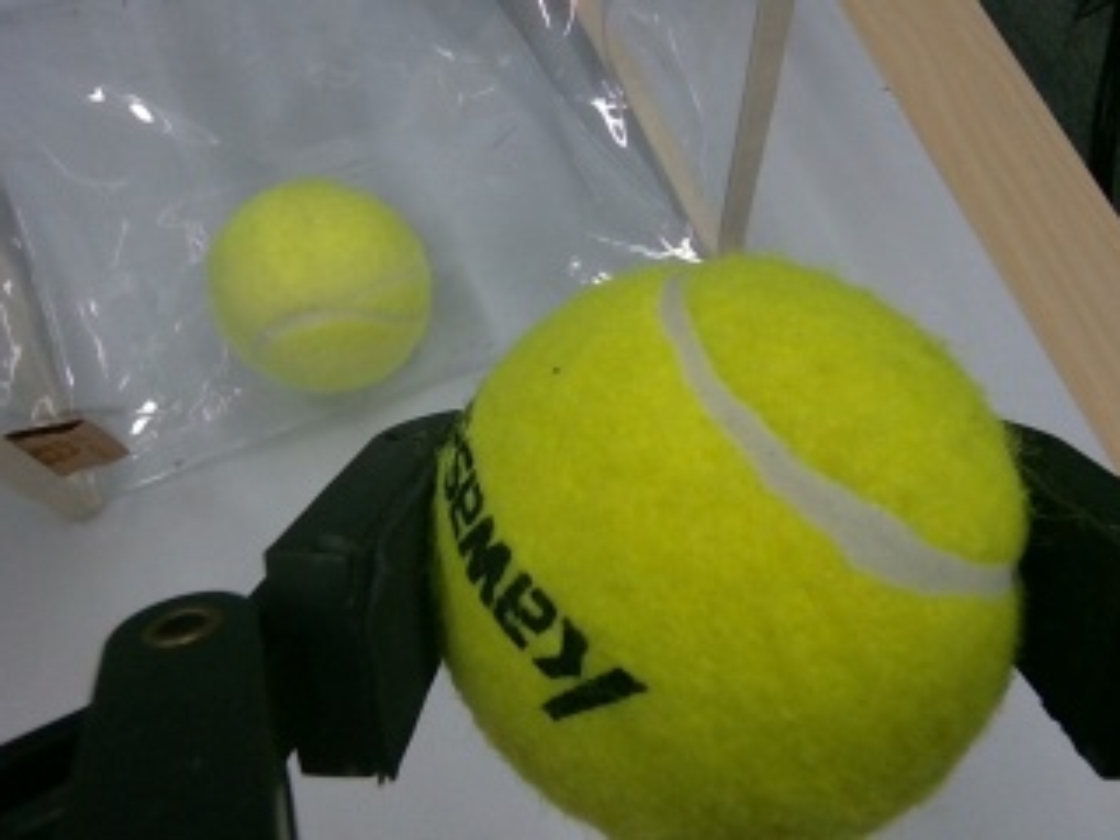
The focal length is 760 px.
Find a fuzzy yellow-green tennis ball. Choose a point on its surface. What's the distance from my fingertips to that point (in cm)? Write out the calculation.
Where the fingertips would meet: pixel (706, 463), depth: about 11.2 cm
Fuzzy yellow-green tennis ball: pixel (733, 516), depth: about 6.4 cm
Forward = object depth - fingertip depth = 6.4 - 11.2 = -4.8 cm
Right of the fingertips: about -0.2 cm
Down from the fingertips: about 0.2 cm
Distance = sqrt(forward^2 + right^2 + down^2) = sqrt((-4.8)^2 + (-0.2)^2 + 0.2^2) = 4.8 cm
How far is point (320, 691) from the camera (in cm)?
6.9
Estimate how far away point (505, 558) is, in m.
0.071
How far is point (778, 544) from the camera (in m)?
0.063
